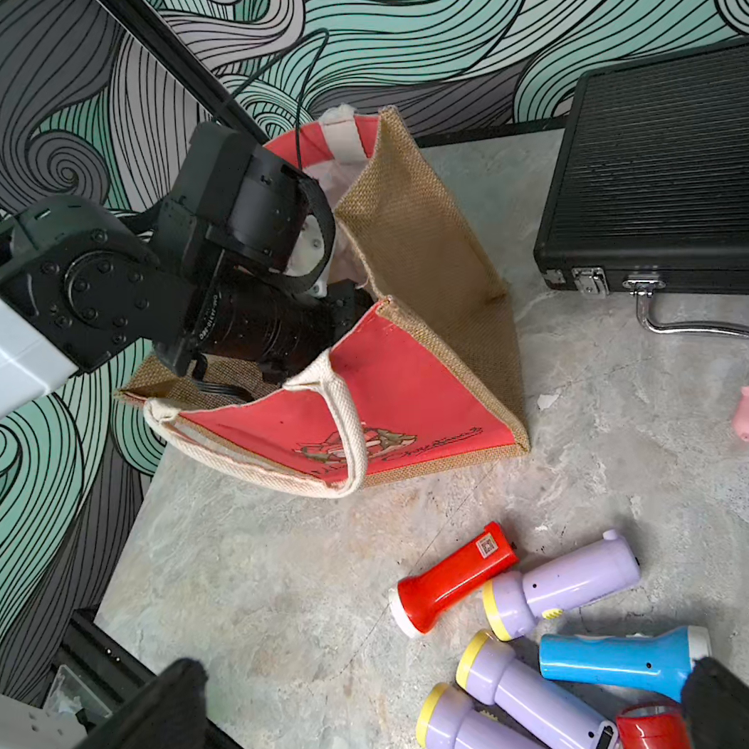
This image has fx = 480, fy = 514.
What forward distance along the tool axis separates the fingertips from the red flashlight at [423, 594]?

Roughly 25 centimeters.

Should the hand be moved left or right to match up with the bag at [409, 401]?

Left, as far as I can tell.

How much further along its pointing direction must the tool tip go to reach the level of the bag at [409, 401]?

27 centimeters or so.

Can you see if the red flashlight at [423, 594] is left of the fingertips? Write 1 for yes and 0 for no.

1

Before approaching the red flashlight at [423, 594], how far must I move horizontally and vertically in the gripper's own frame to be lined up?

Move the gripper 1 centimeter left and 23 centimeters down.

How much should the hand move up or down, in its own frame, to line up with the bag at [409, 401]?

The up/down move of the end effector in its own frame that lines it up with the bag at [409, 401] is 7 centimeters down.

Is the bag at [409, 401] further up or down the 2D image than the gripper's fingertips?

The bag at [409, 401] is further up in the 2D image.

